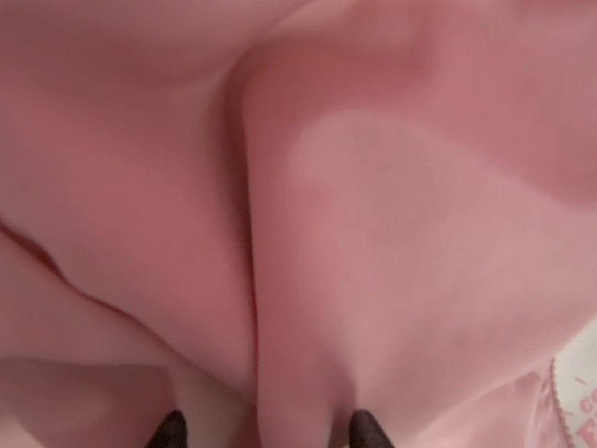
Which is farther away in this picture, the surface at (233,229) or the surface at (480,403)?
surface at (480,403)
Along the viewing direction, how far away is the surface at (595,29)? In cm, please. Just the number.
8.8
Does the surface at (183,21) or the surface at (526,301) sit farther from the camera?
surface at (526,301)
what is distance between the surface at (480,403) and the surface at (183,21)
In cm, please. Just the number.
12.4
How far away from the viewer does the surface at (303,222) sit? In cm, please. Just the number.
8.2
Can you tell how far the surface at (538,295) is from the camera? In cm, please. Just the number.
9.9
Report the point-to-point distance between the surface at (526,301) and the surface at (538,295). In cm, please. Just the number.
0.3
Please give distance of the surface at (233,229) from the surface at (303,222). In cm, please. Just the number.
1.6
